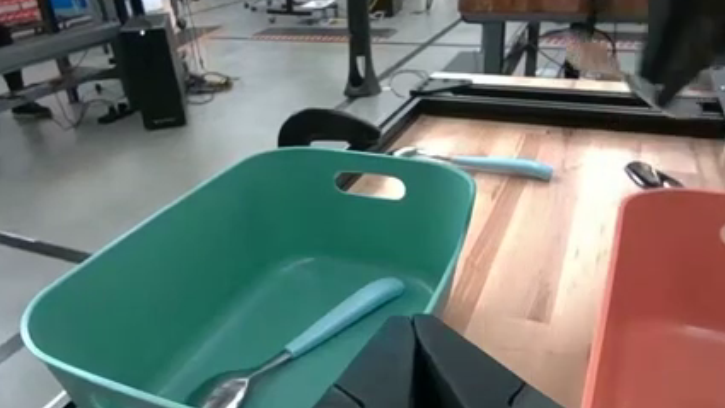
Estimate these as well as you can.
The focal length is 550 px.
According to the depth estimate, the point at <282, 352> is 11 inches from the camera.
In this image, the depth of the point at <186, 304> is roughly 12 inches.
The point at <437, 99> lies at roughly 25 inches from the camera.
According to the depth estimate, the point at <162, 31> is 120 inches from the camera.
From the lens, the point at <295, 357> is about 11 inches away.
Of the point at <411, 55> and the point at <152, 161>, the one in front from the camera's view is the point at <152, 161>.
